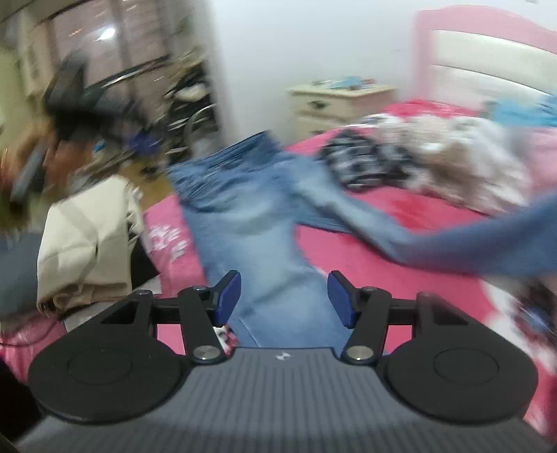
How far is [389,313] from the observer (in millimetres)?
83

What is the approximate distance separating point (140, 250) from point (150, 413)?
0.46m

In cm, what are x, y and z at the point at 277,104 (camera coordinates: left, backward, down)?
(5.0, -175.3, -88.8)

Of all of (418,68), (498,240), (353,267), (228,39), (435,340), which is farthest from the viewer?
(228,39)

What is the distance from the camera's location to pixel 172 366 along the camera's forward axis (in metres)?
0.05

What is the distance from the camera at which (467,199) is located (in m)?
0.43

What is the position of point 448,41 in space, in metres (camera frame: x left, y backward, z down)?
(-0.813, -0.852, -0.912)

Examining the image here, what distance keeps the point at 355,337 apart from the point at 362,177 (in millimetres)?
521

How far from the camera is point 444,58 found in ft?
3.01

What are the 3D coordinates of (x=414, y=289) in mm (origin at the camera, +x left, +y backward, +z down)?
(-192, -343, 93)

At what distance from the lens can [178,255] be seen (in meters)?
0.48

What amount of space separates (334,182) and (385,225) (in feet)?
0.64

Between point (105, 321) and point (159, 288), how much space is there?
39.0 centimetres

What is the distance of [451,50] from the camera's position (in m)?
0.86

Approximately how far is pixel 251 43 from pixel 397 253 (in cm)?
171.7

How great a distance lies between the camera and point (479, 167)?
0.38m

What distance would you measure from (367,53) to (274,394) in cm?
180.4

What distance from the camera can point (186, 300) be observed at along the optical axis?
8.8 cm

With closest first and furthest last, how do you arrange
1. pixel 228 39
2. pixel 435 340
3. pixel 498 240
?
1. pixel 435 340
2. pixel 498 240
3. pixel 228 39

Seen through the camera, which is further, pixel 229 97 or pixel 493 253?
pixel 229 97

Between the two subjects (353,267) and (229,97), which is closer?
(353,267)

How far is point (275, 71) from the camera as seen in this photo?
1.62 m

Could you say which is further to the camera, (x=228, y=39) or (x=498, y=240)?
(x=228, y=39)
